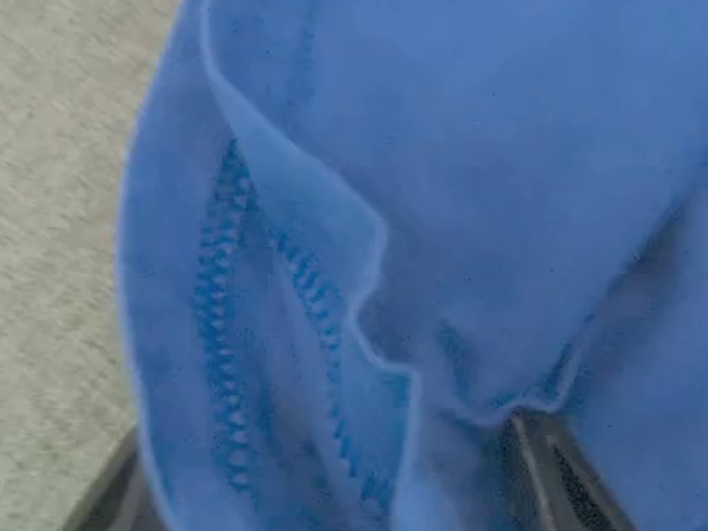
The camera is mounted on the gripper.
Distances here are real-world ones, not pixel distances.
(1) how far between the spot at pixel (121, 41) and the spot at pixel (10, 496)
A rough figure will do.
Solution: About 8 cm
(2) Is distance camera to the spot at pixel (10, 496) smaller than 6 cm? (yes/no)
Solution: No
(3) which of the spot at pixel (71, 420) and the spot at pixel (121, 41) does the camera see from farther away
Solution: The spot at pixel (121, 41)
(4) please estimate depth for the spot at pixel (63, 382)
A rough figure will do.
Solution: About 13 cm
